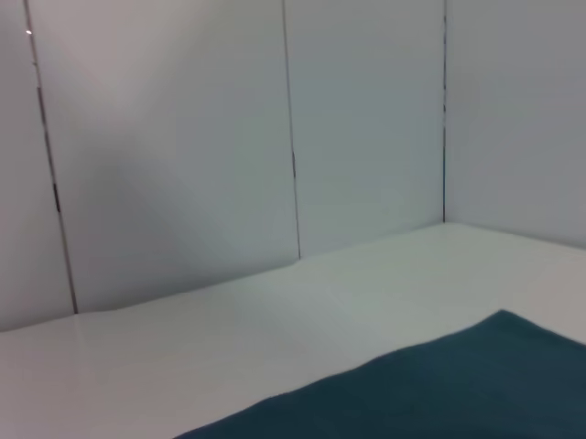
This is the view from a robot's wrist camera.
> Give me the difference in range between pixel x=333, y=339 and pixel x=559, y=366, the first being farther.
4.0 inches
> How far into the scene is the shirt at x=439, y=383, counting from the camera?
22.9 inches
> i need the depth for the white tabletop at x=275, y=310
31.6 inches
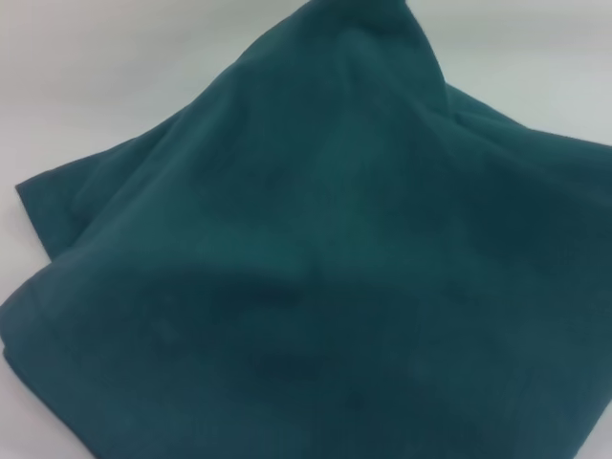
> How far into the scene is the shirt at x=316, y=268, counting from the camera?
9.1 inches
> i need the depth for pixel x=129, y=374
9.0 inches
